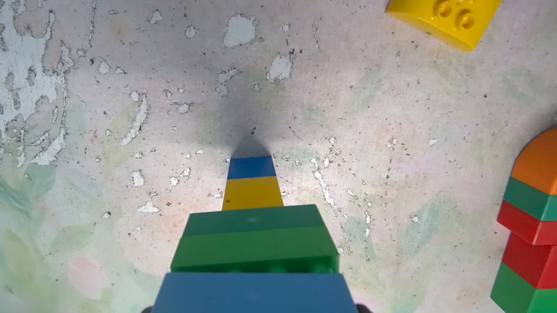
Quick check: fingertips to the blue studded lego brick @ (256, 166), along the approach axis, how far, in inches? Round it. 4
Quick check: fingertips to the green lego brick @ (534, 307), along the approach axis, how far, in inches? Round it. 3
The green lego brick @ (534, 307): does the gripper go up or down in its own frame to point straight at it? down
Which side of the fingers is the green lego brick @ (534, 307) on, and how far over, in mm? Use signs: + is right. 224
